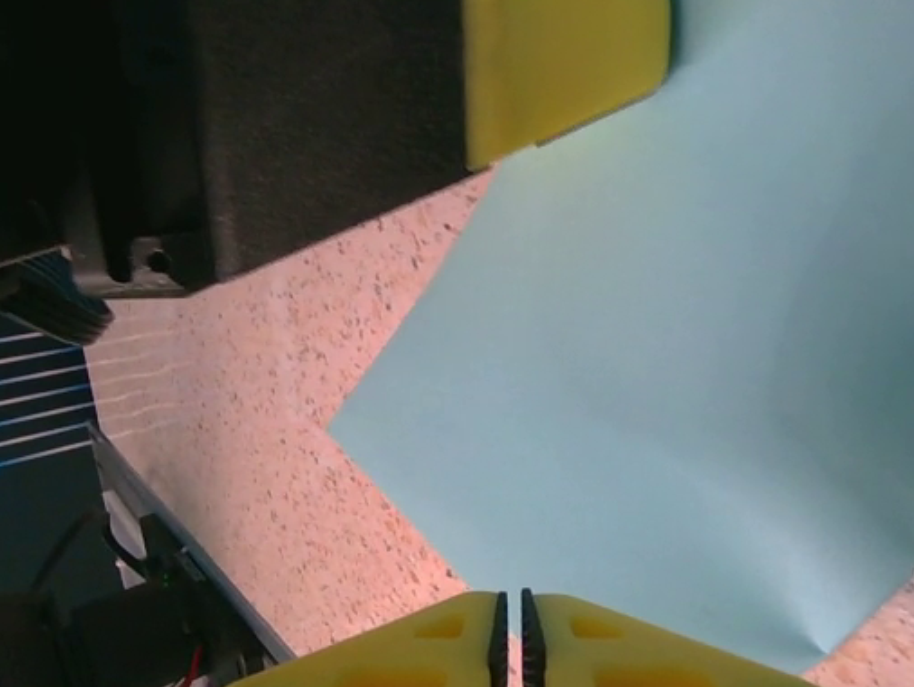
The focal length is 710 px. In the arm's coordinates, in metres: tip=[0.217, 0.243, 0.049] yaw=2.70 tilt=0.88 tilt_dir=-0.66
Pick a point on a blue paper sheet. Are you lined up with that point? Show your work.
Blue paper sheet: at (741, 337)
Where the gripper would land if lowered straight down: (711, 516)
Offset right in the picture ≈ 0.003 m
Offset up in the picture ≈ 0.033 m
Picture right, in the arm's axes = (cos(yaw), sin(yaw)) = (cos(2.70), sin(2.70)) = (-0.904, 0.427)
Picture up, in the arm's axes = (-sin(yaw), cos(yaw)) = (-0.427, -0.904)
Move = offset right × picture right + offset up × picture up = 0.003 × (-0.904, 0.427) + 0.033 × (-0.427, -0.904) = (-0.017, -0.029) m
Target = tip + move = (0.217, 0.243) + (-0.017, -0.029) = (0.200, 0.214) m
Length of the move = √((-0.017)² + (-0.029)²) = 0.034 m
Lined up (within 0.02 m)? 0.034 ≥ 0.02, so no
